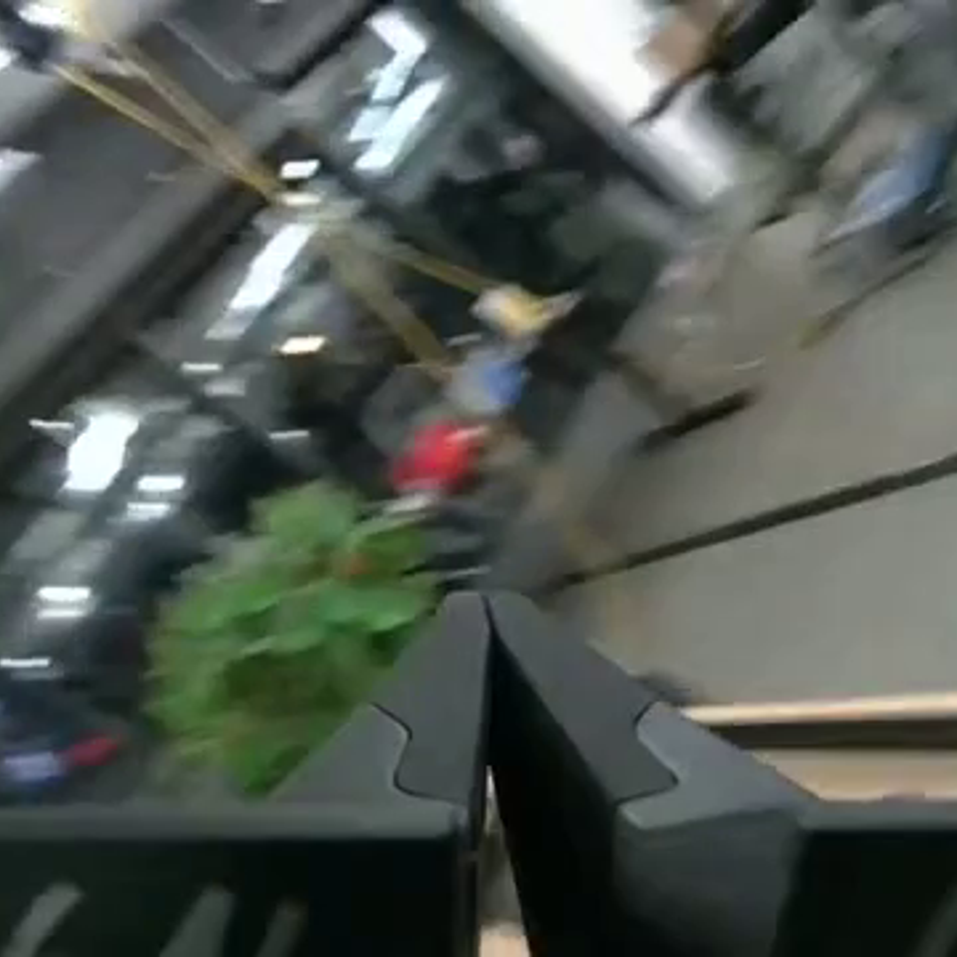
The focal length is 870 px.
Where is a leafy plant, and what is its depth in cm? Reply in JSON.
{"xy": [296, 612], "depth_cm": 52.2}
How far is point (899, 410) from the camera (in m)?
2.337
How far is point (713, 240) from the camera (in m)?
4.101
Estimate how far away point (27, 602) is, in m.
3.217
